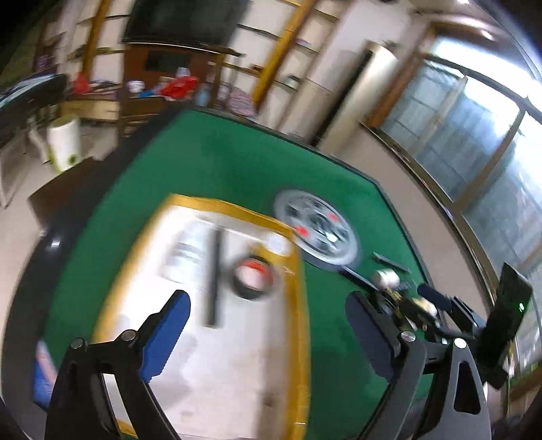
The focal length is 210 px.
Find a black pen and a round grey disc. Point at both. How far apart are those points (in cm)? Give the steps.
Black pen: at (390, 261), depth ≈ 44.6 cm
Round grey disc: at (316, 231), depth ≈ 40.6 cm
Difference in the image plane ≈ 21.7 cm
Depth difference = 44.6 - 40.6 = 4.0 cm
Straight-line distance = √(difference in the image plane² + depth difference²) = √(21.7² + 4.0²) = 22.1 cm
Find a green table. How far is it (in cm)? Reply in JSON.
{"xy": [230, 162], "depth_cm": 44.9}
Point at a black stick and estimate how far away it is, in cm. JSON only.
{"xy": [215, 278], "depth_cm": 24.6}
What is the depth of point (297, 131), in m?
2.19
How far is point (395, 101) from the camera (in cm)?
150.9
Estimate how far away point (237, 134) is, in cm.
56.8
